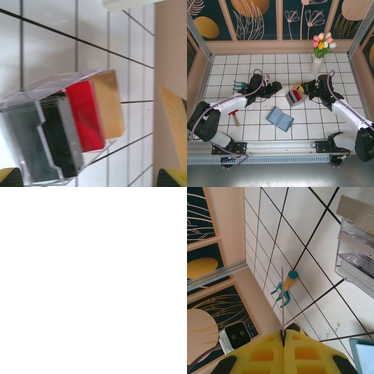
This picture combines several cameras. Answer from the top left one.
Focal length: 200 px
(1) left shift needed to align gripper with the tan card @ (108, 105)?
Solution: no
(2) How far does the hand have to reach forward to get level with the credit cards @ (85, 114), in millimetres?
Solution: about 131 mm
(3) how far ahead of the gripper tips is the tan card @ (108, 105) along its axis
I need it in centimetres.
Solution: about 15.1 cm
